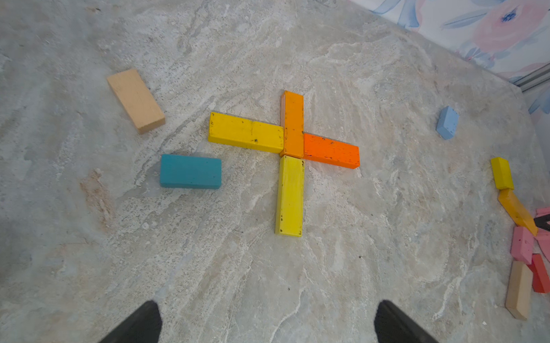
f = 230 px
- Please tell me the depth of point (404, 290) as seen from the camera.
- 30.2 centimetres
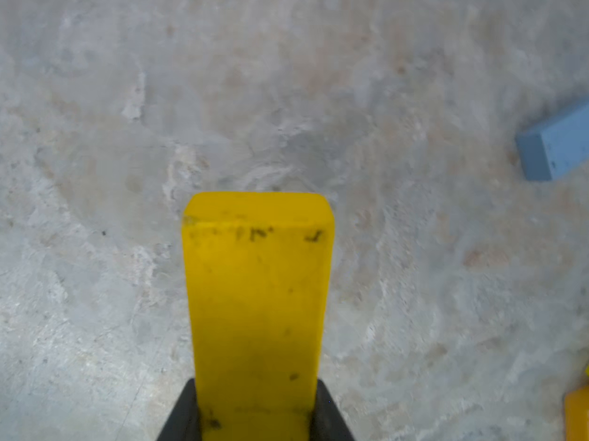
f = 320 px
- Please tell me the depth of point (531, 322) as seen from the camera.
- 24.4 centimetres
